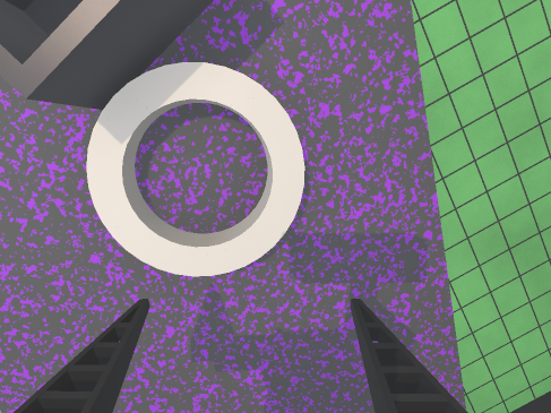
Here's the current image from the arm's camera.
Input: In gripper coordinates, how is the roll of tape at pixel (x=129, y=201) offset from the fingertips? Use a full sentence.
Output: The displacement from the fingertips to the roll of tape at pixel (x=129, y=201) in the end-effector frame is 64 mm left, 14 mm up and 54 mm forward.
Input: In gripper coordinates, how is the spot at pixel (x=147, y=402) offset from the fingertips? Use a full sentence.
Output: The displacement from the fingertips to the spot at pixel (x=147, y=402) in the end-effector frame is 72 mm left, 128 mm down and 37 mm forward.
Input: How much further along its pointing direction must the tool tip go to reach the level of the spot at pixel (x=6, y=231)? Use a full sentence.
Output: The forward distance from the fingertips along the tool axis to the spot at pixel (x=6, y=231) is 62 mm.
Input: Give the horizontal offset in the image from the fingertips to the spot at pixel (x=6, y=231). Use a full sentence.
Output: The side-to-side move that centers the gripper on the spot at pixel (x=6, y=231) is 142 mm left.
